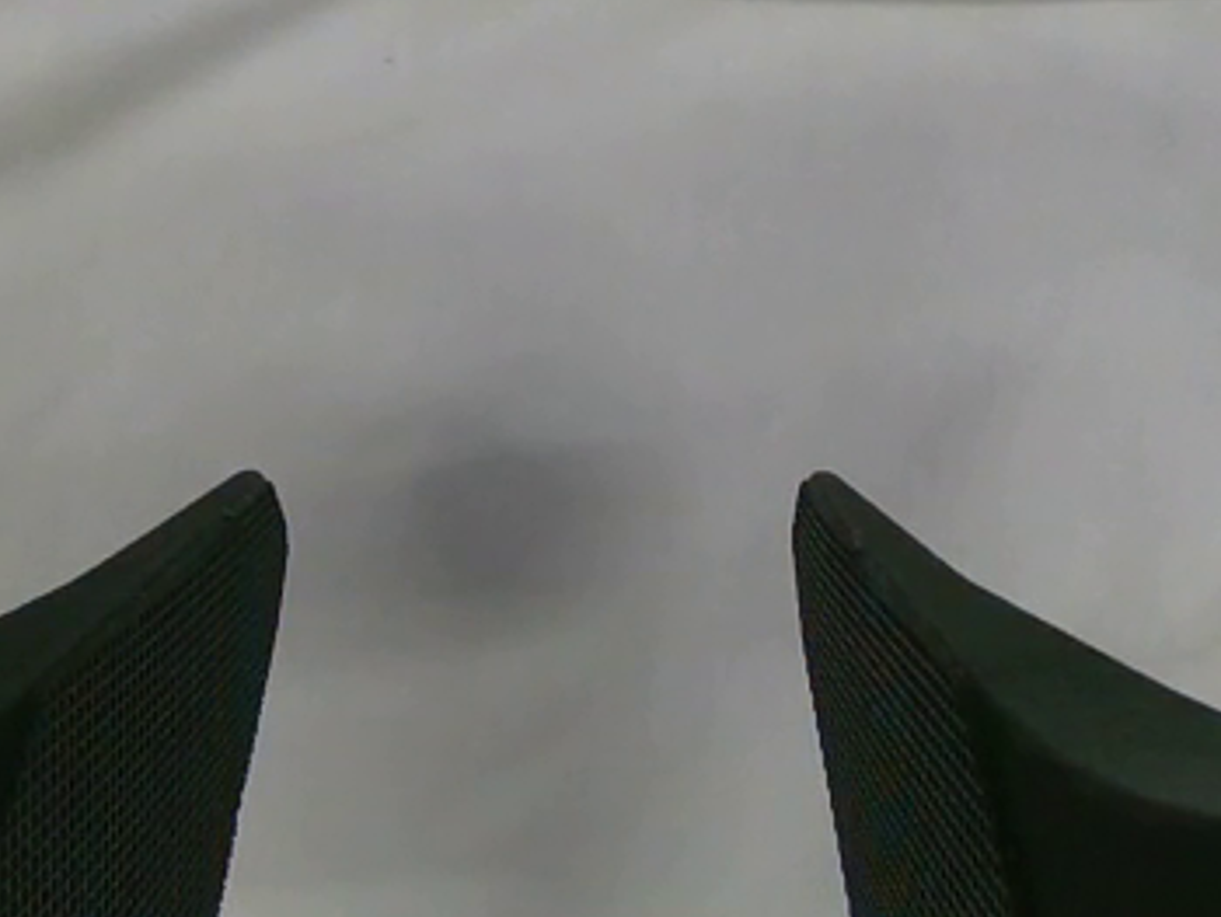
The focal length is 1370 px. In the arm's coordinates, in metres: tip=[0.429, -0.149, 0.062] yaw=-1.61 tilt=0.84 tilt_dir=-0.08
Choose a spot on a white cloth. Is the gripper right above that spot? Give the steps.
White cloth: at (535, 270)
Going straight down, the gripper lands at: (528, 459)
Gap right in the picture ≈ 0.001 m
Gap up in the picture ≈ 0.026 m
Picture right, in the arm's axes = (cos(yaw), sin(yaw)) = (cos(-1.61), sin(-1.61)) = (-0.039, -0.999)
Picture up, in the arm's axes = (-sin(yaw), cos(yaw)) = (0.999, -0.039)
Move = gap right · picture right + gap up · picture up = 0.001 · (-0.039, -0.999) + 0.026 · (0.999, -0.039) = (0.026, -0.002) m
New position = tip + move = (0.429, -0.149) + (0.026, -0.002) = (0.455, -0.151) m
Distance to move = √(0.026² + (-0.002)²) = 0.026 m
Lined up (within 0.02 m)? 0.026 ≥ 0.02, so no
